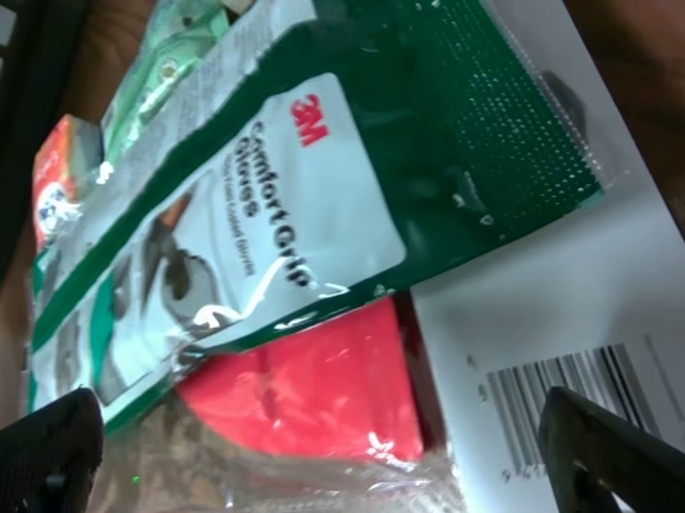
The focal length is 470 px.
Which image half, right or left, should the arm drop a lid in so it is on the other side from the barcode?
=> left
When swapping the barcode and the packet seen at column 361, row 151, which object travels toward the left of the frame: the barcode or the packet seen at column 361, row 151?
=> the barcode
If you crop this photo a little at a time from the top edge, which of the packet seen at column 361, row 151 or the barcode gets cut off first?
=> the packet
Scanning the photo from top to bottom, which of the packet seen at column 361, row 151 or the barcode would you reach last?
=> the barcode
